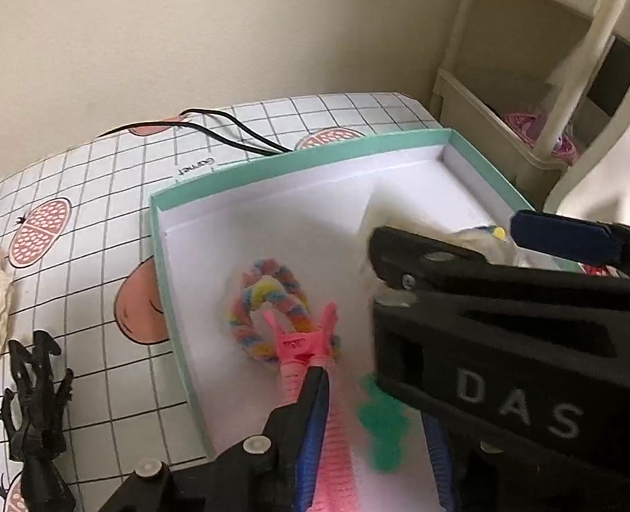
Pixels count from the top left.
the surface at (497,295) distance from viewpoint: 6 centimeters
viewer distance to the surface at (449,260): 8 centimeters
less depth (the surface at (248,487) vs the surface at (256,408)): The surface at (248,487)
